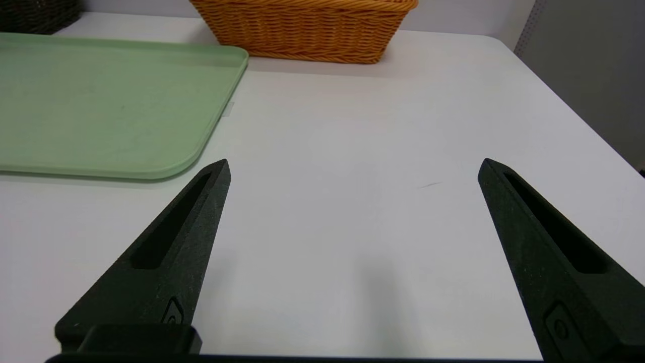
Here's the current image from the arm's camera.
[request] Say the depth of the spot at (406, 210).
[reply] 25.0cm.
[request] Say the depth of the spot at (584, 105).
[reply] 73.5cm.
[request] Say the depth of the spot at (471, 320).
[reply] 18.8cm.
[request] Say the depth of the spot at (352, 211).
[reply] 24.6cm.
